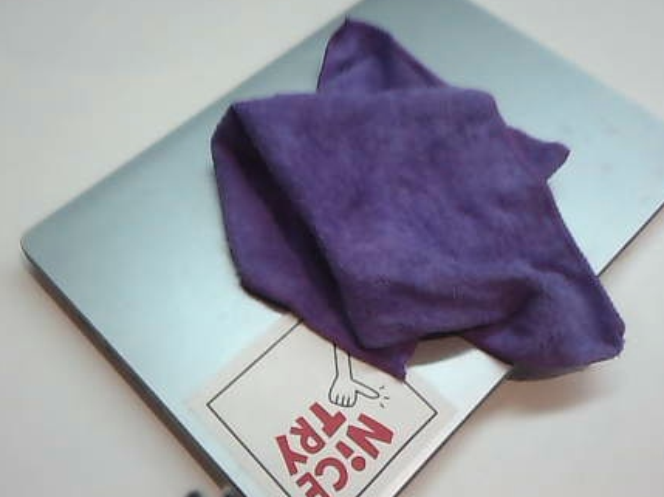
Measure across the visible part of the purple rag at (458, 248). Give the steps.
Real size ≈ 22.4 cm
Edges: (230, 108), (621, 348)
Size in the image = √((621 − 230)² + (348 − 108)²) = 459 px
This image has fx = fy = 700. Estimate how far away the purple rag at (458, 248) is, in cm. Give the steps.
Depth = focal length × real size / size in the image = 700 × 22.4 / 459 = 34.2 cm
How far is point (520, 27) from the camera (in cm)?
48.8
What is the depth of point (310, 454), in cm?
31.4
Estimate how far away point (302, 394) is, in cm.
32.9
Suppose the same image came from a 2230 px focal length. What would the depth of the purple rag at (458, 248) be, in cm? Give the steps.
Depth = focal length × real size / size in the image = 2230 × 22.4 / 459 = 108.8 cm
